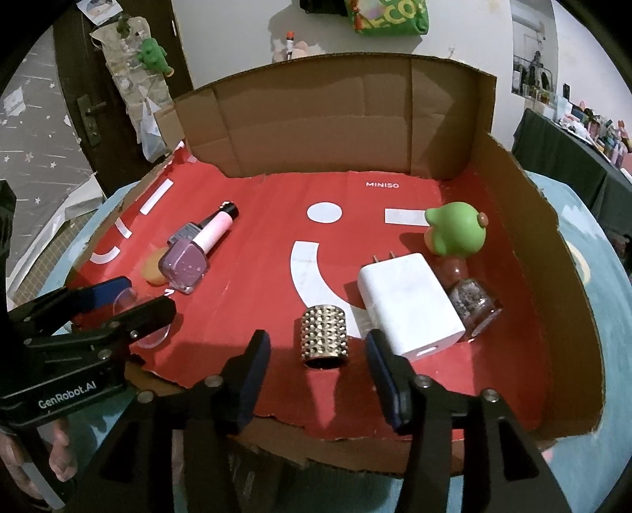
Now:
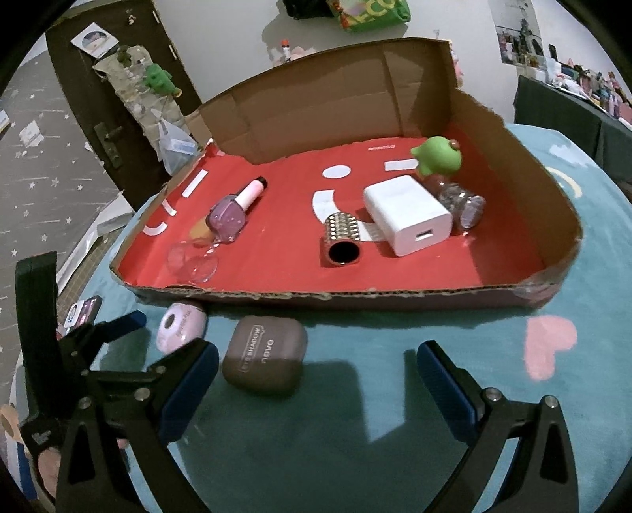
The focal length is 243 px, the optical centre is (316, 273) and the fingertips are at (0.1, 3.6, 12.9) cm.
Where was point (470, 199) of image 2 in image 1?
[492, 313]
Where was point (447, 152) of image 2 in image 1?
[472, 228]
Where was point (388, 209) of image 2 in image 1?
[390, 312]
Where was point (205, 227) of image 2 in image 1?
[157, 271]
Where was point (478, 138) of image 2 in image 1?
[504, 202]
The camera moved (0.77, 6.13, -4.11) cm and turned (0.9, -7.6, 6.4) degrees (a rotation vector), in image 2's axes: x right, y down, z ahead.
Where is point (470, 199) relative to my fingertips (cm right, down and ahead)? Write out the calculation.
Same point in image 1: (492, 313)
Lens distortion: too large to triangulate
Depth by eye ≈ 13.4 cm
Right of the camera ≈ 10.4 cm
Down from the camera ≈ -5.0 cm
From the fingertips = (right, down, depth) - fingertips = (10.4, -5.0, 13.4) - (0.1, 3.6, 12.9) = (10.3, -8.6, 0.5) cm
If I closed now, would that point be between the fingertips? no
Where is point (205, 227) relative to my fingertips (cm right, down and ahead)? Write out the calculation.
Same point in image 1: (157, 271)
Lens distortion: too large to triangulate
Depth by eye ≈ 24.0 cm
Right of the camera ≈ -12.1 cm
Down from the camera ≈ -5.1 cm
From the fingertips = (right, down, depth) - fingertips = (-12.1, -5.1, 24.0) - (0.1, 3.6, 12.9) = (-12.2, -8.7, 11.1) cm
If I closed now, would that point be between the fingertips? no
